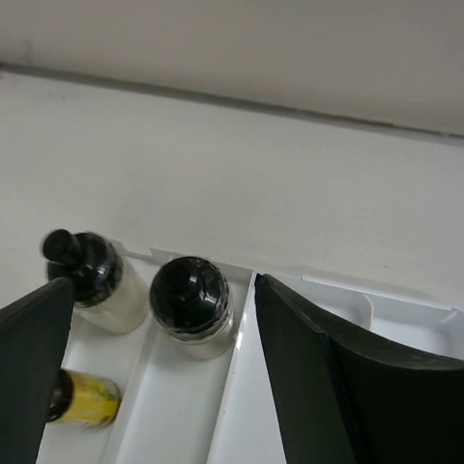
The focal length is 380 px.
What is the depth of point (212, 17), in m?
0.42
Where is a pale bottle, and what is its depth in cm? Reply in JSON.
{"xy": [98, 282], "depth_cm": 28.5}
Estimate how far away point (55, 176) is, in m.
0.49
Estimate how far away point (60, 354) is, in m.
0.13
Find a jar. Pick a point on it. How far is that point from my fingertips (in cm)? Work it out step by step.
Where the fingertips would meet: pixel (163, 284), depth ≈ 14.9 cm
Jar: pixel (191, 300), depth ≈ 25.5 cm
Ahead = object depth - fingertip depth = 25.5 - 14.9 = 10.6 cm
Right of the fingertips ≈ 1.5 cm
Down from the fingertips ≈ 2.4 cm
Straight-line distance = sqrt(ahead^2 + right^2 + down^2) = sqrt(10.6^2 + 1.5^2 + 2.4^2) = 11.0 cm
